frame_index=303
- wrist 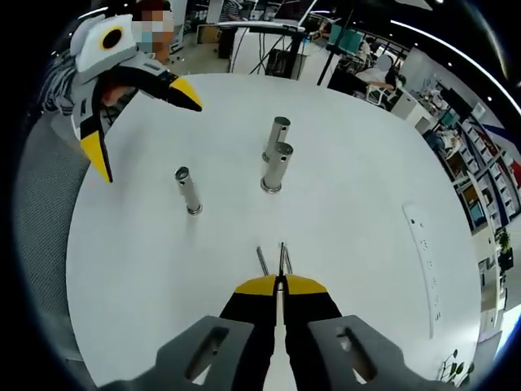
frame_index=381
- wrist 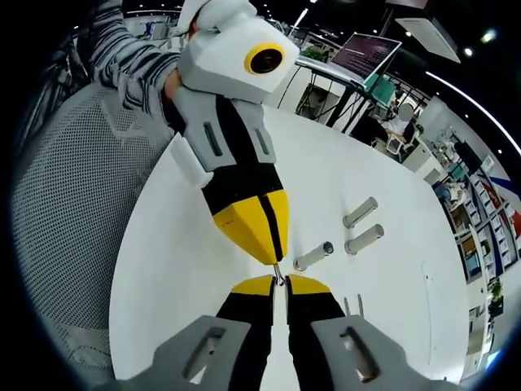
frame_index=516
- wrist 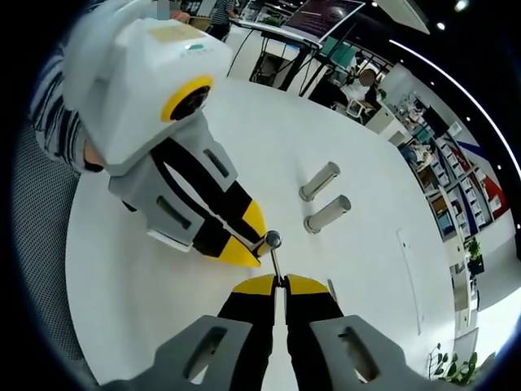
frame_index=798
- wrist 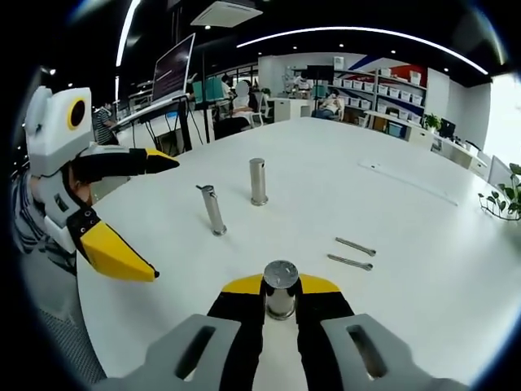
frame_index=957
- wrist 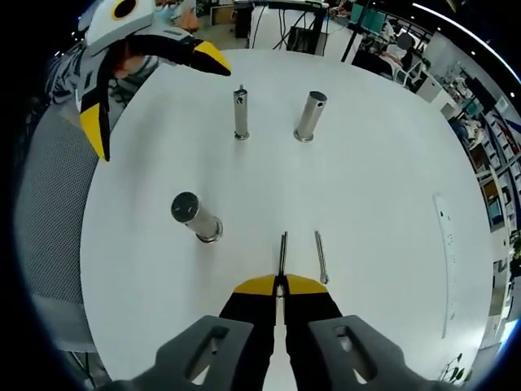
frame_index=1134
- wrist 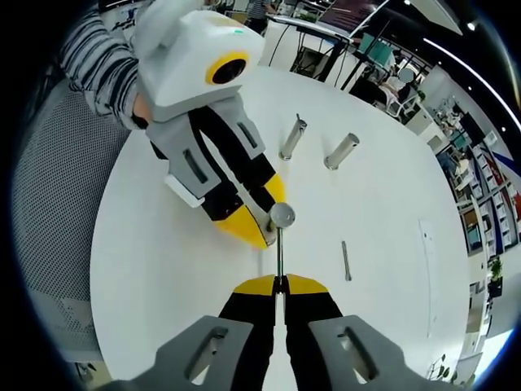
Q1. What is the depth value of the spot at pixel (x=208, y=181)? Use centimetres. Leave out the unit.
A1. 11.0

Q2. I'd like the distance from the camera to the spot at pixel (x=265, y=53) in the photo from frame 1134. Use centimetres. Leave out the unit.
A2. 134.4

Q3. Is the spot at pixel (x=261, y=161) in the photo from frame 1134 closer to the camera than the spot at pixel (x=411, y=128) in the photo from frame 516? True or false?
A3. True

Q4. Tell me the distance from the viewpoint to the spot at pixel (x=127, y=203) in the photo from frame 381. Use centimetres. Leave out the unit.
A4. 18.7

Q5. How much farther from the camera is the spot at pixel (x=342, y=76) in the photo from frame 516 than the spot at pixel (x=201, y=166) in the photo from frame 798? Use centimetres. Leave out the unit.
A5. 139.9

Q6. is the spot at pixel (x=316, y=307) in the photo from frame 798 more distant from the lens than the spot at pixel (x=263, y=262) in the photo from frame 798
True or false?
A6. False

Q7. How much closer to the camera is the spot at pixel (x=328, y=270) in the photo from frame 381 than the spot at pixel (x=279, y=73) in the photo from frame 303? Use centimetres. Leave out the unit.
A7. 170.2

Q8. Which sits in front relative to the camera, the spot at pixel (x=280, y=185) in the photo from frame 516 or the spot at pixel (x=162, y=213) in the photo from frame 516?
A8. spot at pixel (x=162, y=213) in the photo from frame 516

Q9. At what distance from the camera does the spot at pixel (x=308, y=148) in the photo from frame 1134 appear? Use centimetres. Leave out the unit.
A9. 25.9

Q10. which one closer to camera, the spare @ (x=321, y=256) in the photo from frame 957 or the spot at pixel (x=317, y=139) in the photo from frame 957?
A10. spare @ (x=321, y=256) in the photo from frame 957

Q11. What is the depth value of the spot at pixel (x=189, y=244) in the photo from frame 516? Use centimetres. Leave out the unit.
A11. 9.5

